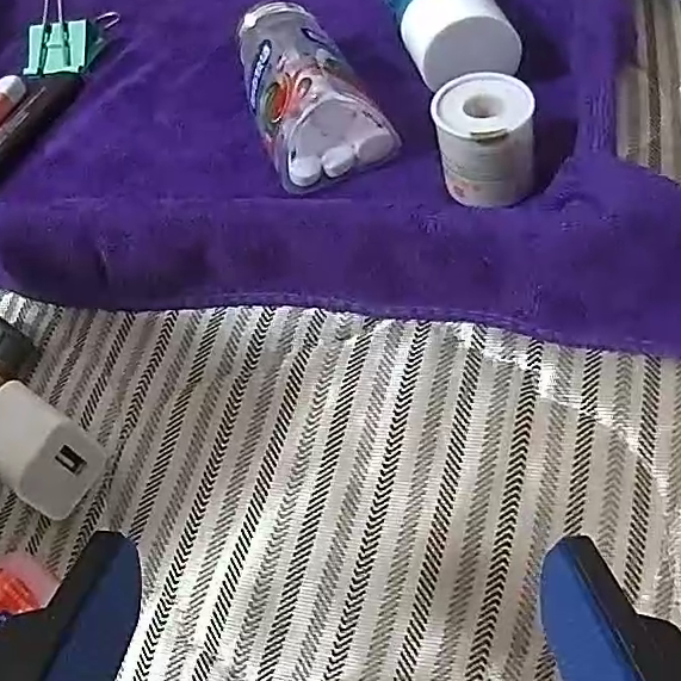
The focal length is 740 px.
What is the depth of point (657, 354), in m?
0.181
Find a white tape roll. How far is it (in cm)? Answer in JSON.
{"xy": [482, 113], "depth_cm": 20.5}
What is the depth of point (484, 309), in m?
0.192
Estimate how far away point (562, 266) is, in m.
0.170
